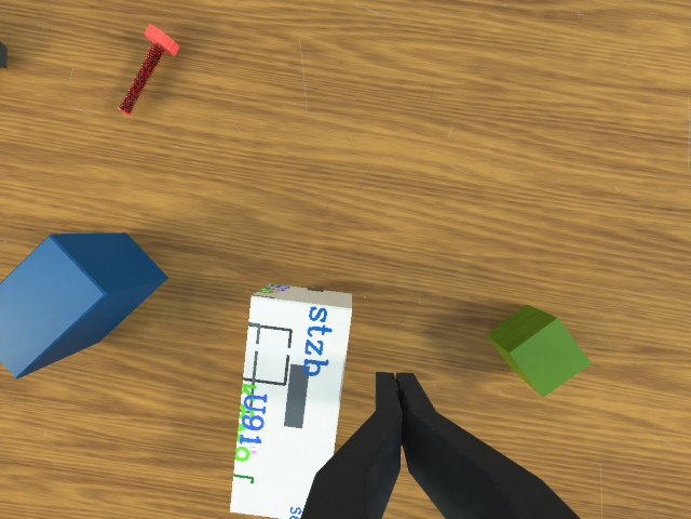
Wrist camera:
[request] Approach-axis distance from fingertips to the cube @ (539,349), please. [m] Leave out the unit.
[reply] 0.021
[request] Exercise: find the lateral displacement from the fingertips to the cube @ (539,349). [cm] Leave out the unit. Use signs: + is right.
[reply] +6.8
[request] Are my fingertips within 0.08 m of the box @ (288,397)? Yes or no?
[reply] yes
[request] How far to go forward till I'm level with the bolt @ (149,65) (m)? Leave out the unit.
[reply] 0.037
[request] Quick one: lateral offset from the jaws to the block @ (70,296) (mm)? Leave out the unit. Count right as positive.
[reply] -129
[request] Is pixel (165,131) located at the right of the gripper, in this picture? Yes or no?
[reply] no
